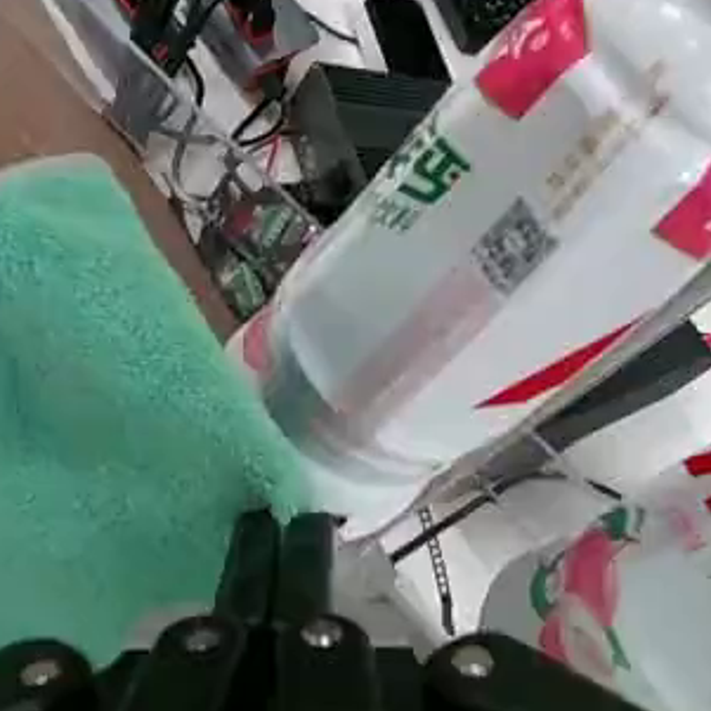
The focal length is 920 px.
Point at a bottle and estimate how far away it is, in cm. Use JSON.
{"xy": [617, 128], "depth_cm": 14.5}
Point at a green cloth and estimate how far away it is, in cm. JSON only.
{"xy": [93, 447], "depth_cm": 16.4}
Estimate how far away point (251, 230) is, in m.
0.55
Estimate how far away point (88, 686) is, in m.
0.10
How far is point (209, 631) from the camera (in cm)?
10.9
